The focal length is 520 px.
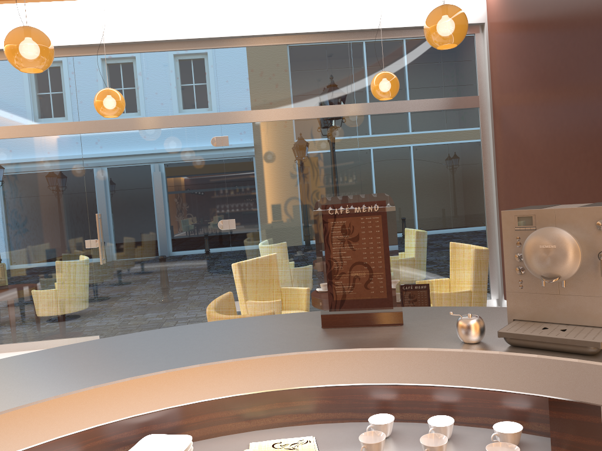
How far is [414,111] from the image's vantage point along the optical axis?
6.38 meters

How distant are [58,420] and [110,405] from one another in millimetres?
119

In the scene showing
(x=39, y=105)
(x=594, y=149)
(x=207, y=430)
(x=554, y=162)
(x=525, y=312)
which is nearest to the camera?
(x=525, y=312)

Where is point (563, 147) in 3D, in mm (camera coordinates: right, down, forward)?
(2483, -737, 4931)

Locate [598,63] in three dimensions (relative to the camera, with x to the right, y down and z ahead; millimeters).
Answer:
(2448, -1339, 4294)

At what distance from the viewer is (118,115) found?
521cm

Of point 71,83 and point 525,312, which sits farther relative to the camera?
point 71,83

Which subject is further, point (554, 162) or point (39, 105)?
point (39, 105)

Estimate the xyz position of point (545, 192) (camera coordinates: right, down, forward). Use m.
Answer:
(2.50, -0.34, 5.33)

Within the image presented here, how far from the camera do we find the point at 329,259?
1.66m

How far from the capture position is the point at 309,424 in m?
1.60

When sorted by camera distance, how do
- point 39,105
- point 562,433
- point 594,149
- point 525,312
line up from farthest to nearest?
1. point 39,105
2. point 594,149
3. point 525,312
4. point 562,433

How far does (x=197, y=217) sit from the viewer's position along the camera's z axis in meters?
6.25

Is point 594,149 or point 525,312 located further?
point 594,149

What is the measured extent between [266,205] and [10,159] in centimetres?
301

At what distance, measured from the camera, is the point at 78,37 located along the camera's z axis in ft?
19.6

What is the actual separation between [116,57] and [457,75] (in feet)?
13.4

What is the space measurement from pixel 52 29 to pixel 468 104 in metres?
4.99

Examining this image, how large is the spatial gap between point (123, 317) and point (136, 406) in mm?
5249

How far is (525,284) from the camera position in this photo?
54.6 inches

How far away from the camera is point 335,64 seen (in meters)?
6.30

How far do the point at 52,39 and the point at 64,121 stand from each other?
934 mm

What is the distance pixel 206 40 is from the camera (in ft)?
20.2
